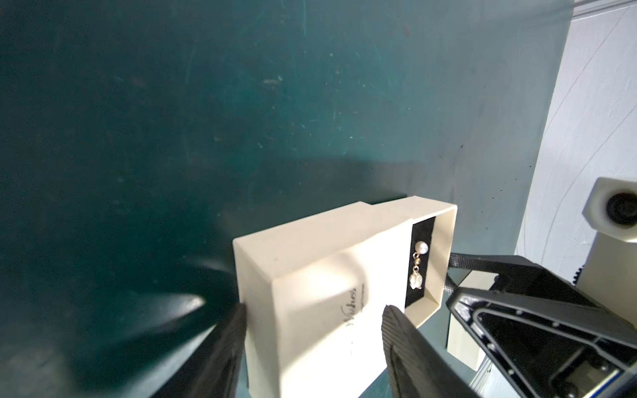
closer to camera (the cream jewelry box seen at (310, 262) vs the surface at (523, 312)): the cream jewelry box seen at (310, 262)
